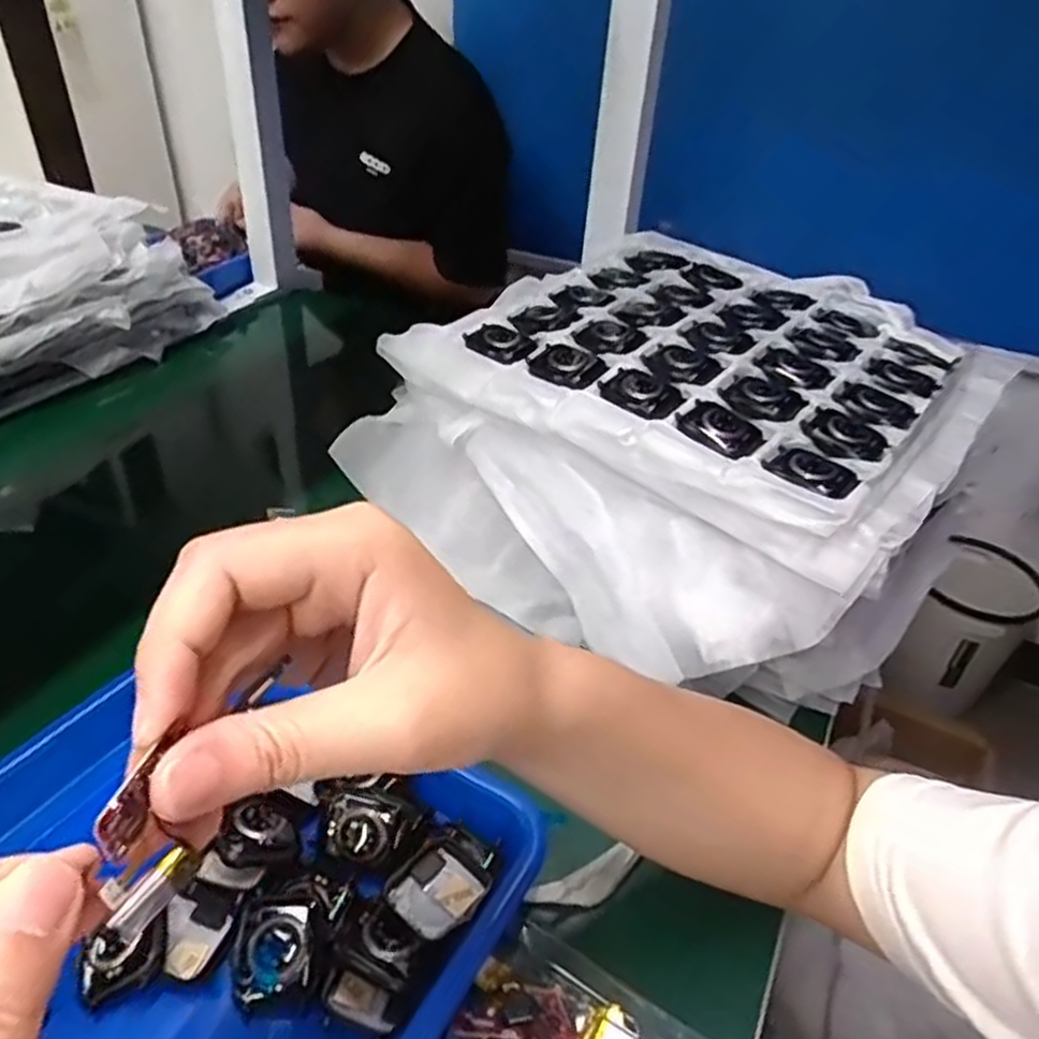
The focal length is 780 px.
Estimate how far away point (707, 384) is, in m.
0.504
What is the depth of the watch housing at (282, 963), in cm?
32.4
